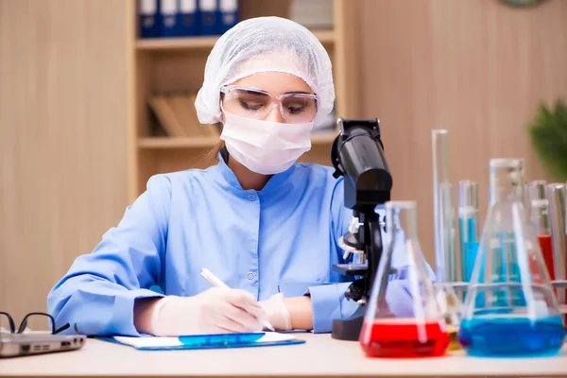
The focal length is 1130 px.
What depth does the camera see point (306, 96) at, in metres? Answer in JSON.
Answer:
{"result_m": 1.96}
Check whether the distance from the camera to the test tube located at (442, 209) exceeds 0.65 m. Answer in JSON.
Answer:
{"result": true}
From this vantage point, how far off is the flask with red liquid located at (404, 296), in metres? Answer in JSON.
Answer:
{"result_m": 1.26}
